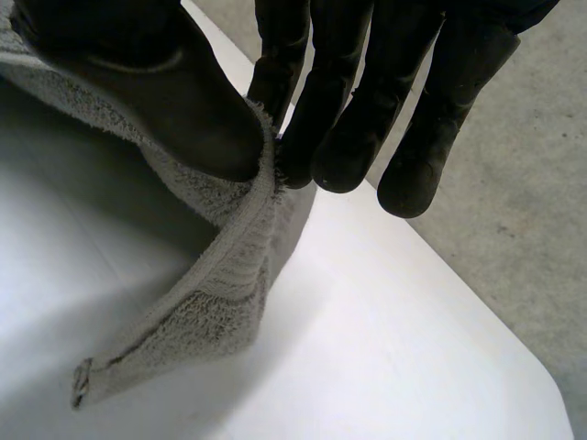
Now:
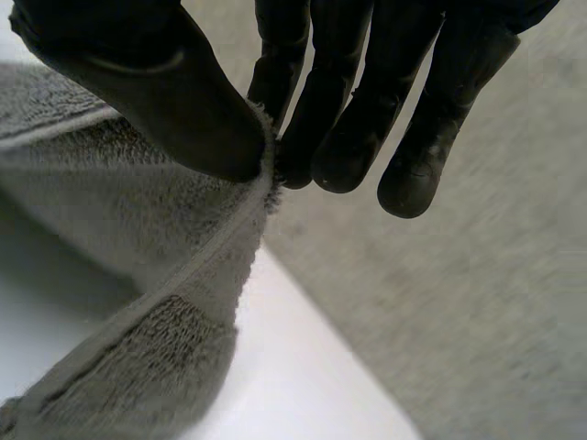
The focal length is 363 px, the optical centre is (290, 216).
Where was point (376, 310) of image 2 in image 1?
[495, 238]
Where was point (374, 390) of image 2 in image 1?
[496, 323]
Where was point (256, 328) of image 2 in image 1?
[378, 252]
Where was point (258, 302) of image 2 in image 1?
[373, 229]
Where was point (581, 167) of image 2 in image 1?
out of view
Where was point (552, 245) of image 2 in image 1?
out of view
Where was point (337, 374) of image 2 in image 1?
[460, 303]
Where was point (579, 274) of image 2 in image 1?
out of view
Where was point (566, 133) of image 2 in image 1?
out of view
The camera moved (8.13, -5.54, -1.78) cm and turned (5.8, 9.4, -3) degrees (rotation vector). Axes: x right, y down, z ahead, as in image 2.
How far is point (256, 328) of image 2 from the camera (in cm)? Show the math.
Match in image 1: (378, 252)
Lens distortion: small
Without the rotation = (378, 252) rotated by (-5.8, -9.4, 3) degrees = (315, 291)
Parallax in x = 315 − 256 = 59 px
Pixels from centre = 315 − 290 = 25 px
Depth = (focal length × move right − pixels from centre × move ahead) / parallax = (363 × 8.13 − 25 × (-1.78)) / 59 = (2951.19 − (-44.5)) / 59 = 2995.69 / 59 = 50.8 cm
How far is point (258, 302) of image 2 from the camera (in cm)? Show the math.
Match in image 1: (373, 229)
Lens distortion: small
Without the rotation = (373, 229) rotated by (-5.8, -9.4, 3) degrees = (311, 268)
Parallax in x = 311 − 258 = 53 px
Pixels from centre = 311 − 290 = 21 px
Depth = (focal length × move right − pixels from centre × move ahead) / parallax = (363 × 8.13 − 21 × (-1.78)) / 53 = (2951.19 − (-37.38)) / 53 = 2988.57 / 53 = 56.4 cm
